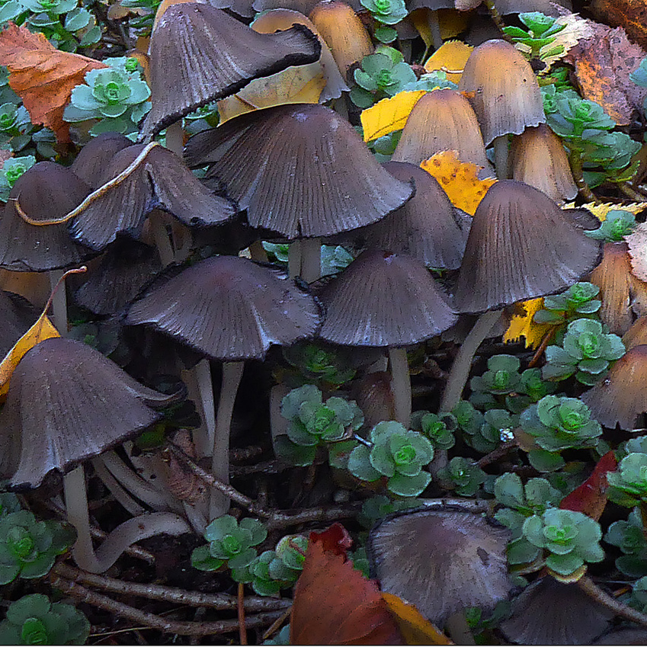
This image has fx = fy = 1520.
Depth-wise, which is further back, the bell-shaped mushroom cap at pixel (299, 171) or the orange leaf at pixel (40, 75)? I think the orange leaf.
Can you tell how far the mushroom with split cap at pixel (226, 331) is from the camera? Close to 0.425m.
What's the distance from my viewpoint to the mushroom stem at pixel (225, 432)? The camera is 0.474m from the mushroom stem at pixel (225, 432).
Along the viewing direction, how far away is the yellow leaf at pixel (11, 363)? Approximately 0.446m.
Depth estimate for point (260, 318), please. 0.427m or so.
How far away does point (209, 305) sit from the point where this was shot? It's about 0.428m away.
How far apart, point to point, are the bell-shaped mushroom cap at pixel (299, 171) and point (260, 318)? Estimated: 0.047m.
